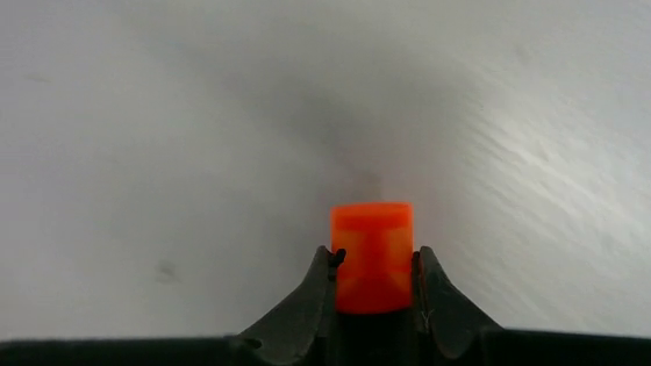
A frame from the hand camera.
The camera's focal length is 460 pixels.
Query: From where this photo was taken, how far away is the orange marker? Don't use digits.
Result: Five inches
